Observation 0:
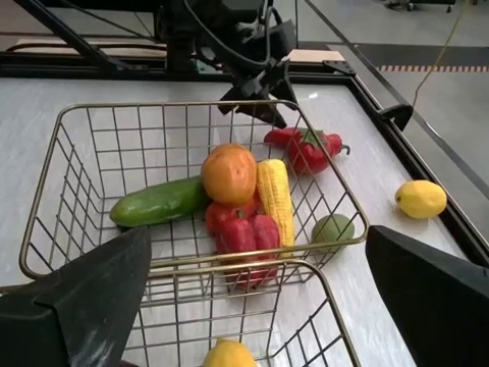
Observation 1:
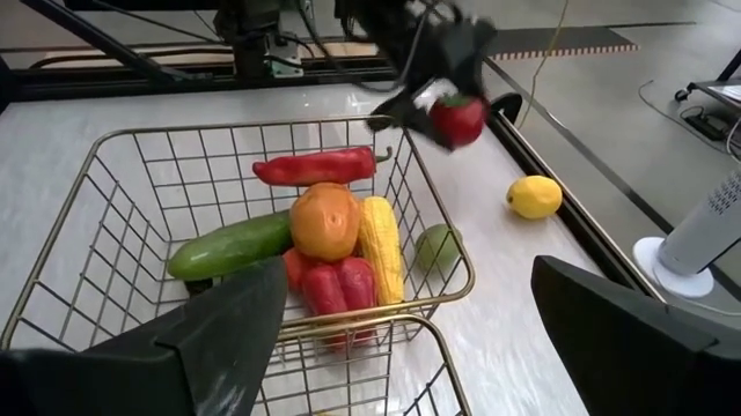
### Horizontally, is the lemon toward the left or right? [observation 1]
Right

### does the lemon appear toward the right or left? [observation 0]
Right

